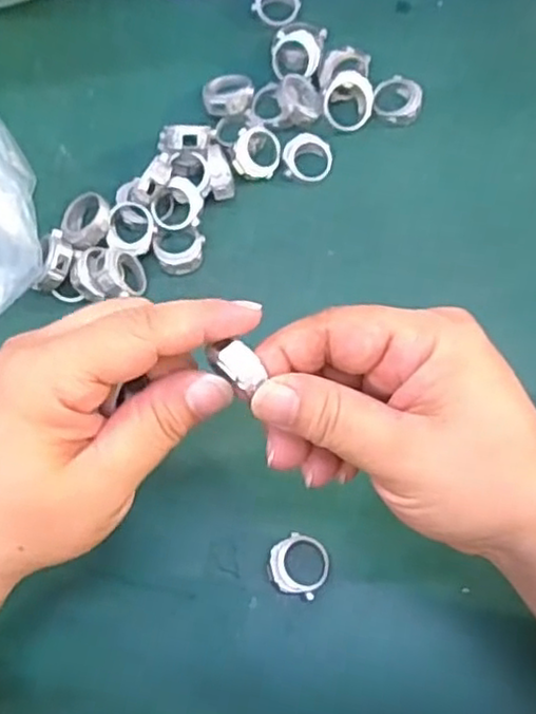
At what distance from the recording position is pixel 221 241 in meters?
0.37

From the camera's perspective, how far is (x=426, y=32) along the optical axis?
416mm

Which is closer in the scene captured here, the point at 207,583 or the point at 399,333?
the point at 399,333

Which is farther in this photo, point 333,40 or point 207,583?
point 333,40

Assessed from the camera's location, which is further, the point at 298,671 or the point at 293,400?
the point at 298,671

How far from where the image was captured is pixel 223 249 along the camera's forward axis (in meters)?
0.37

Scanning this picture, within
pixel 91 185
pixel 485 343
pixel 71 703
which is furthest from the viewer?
pixel 91 185

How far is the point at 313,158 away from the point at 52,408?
0.22 meters

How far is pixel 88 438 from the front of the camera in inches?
8.89

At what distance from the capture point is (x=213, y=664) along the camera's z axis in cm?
29.9

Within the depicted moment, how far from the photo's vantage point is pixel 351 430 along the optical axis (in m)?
0.22

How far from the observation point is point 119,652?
29.9 cm

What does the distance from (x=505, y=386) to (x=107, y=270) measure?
0.647 ft

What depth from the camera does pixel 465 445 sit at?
0.699 ft

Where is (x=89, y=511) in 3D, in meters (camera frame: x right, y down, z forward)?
(-0.057, 0.050, 0.223)

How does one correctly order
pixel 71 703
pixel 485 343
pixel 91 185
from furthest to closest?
pixel 91 185 > pixel 71 703 > pixel 485 343

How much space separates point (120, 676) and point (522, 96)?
35.9cm

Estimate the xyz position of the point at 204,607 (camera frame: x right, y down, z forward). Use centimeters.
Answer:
(-2.8, 11.1, 30.6)

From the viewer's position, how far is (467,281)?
35.7 cm

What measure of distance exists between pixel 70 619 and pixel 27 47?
0.31 metres

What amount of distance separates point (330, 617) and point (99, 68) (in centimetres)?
31.8

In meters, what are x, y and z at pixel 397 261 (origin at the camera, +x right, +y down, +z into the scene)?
(0.066, -0.048, 0.365)

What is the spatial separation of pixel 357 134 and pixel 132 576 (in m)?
0.25
